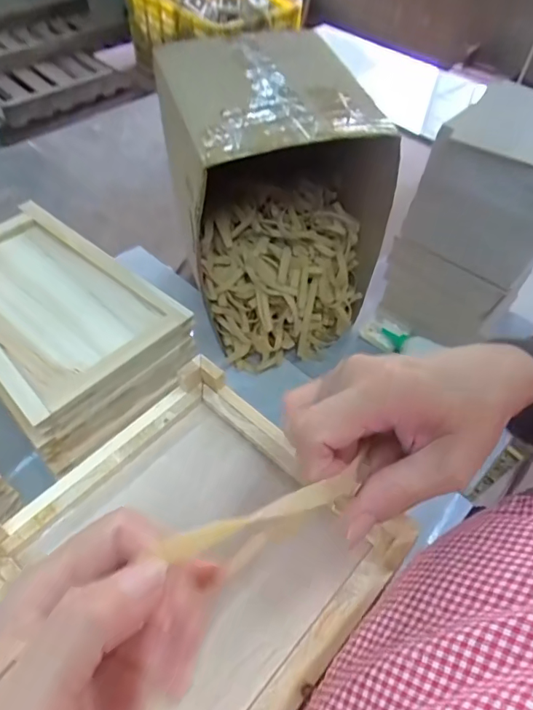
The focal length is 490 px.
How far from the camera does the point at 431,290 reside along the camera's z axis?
0.835 metres

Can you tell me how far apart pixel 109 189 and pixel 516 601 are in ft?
4.046

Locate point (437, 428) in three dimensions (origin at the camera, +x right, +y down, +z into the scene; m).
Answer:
(0.079, 0.034, 0.225)

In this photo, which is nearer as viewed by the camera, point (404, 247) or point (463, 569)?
point (463, 569)

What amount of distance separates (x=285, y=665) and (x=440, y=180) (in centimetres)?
60.6

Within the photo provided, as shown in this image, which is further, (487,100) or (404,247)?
(404,247)

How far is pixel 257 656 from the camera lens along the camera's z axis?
282 millimetres

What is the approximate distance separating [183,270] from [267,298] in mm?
254

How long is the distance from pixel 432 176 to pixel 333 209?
17.1cm

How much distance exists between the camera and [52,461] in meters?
0.612

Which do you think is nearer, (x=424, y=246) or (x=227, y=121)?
(x=227, y=121)

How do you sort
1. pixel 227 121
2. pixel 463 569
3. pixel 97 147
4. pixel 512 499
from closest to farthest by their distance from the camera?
1. pixel 463 569
2. pixel 512 499
3. pixel 227 121
4. pixel 97 147

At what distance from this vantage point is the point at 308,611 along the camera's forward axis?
0.993 ft

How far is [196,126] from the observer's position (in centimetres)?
57.7

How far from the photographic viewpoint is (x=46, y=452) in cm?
59.9

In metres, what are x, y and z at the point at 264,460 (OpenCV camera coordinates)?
(-0.001, 0.078, 0.357)

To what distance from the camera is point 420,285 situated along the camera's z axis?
84.4cm

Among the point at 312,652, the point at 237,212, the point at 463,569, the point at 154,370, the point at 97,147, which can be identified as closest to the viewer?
the point at 463,569

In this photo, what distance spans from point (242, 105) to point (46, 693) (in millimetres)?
617

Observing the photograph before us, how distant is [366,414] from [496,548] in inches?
3.41

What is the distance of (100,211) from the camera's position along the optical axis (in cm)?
121.9

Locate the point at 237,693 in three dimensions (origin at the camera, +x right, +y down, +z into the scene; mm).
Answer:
(-17, 191, 275)

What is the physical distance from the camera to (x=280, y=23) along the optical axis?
1.863 m
